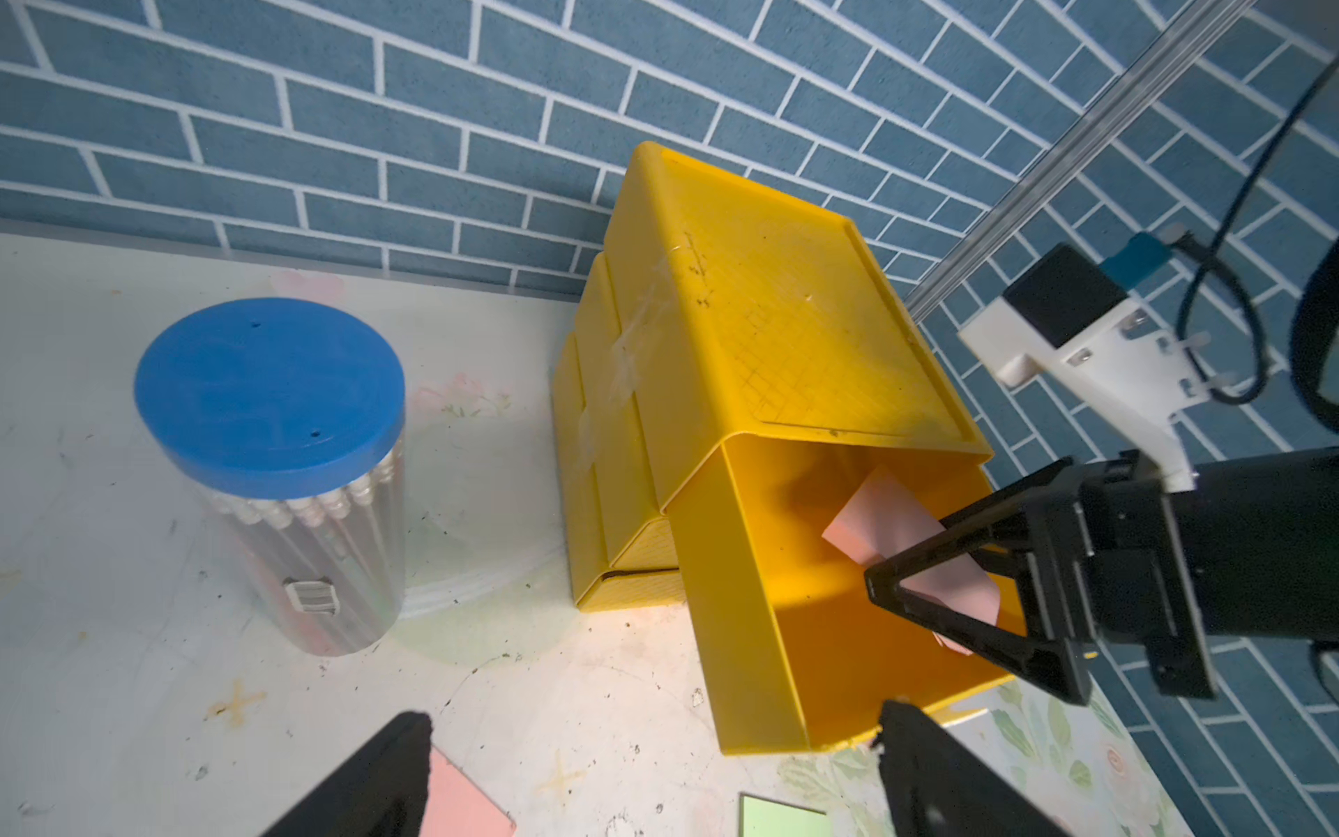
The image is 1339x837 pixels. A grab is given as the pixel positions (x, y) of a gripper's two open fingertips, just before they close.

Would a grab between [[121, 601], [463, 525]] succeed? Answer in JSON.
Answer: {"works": false, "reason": "slips"}

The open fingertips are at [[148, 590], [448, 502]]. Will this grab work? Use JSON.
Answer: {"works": false, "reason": "slips"}

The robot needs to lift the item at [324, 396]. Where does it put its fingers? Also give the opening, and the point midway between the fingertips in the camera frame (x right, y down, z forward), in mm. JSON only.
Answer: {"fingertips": [[121, 470], [430, 414]], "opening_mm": 90, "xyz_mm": [-129, -4, 170]}

